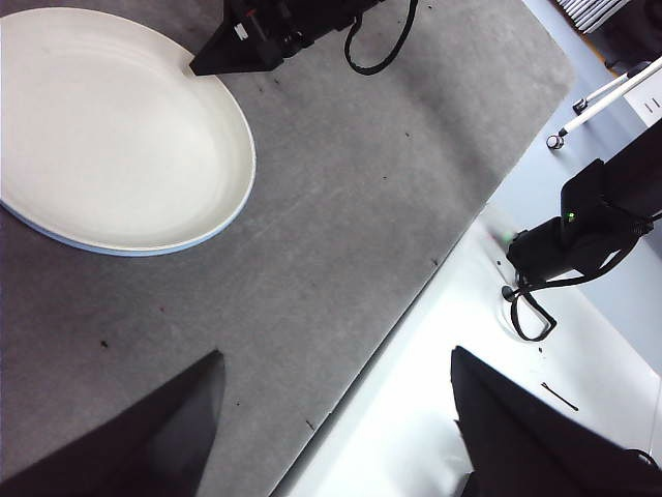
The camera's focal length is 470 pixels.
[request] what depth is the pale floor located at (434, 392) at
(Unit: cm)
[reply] 43.3 centimeters.
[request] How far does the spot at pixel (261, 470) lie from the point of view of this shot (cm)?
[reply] 33.1 centimeters.
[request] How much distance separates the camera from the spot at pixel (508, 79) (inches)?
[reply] 28.7 inches.
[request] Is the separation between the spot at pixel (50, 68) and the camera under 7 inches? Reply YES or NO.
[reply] NO.
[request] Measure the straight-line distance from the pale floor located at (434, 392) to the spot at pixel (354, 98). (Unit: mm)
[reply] 324 millimeters.
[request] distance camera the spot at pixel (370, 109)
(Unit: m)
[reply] 0.538 meters.
